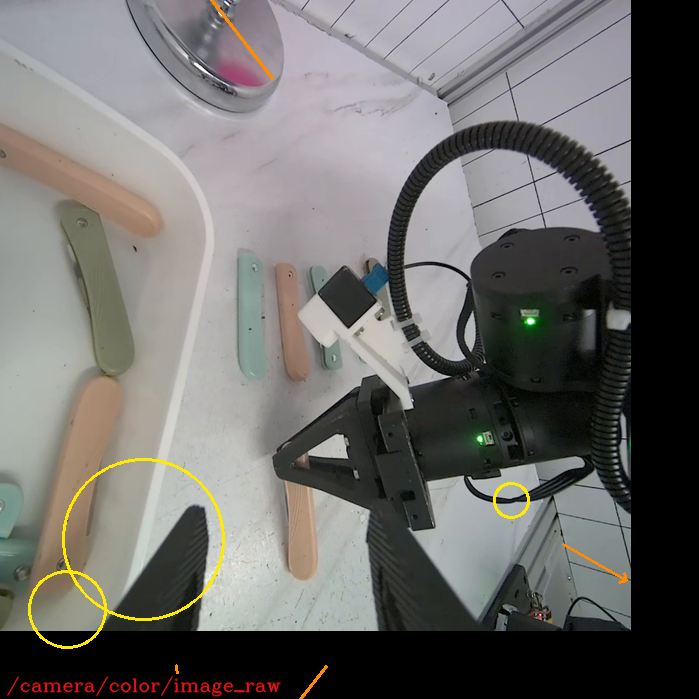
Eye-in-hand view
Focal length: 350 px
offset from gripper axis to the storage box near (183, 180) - 52mm to the left and 61mm up.
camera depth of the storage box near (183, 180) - 204mm.
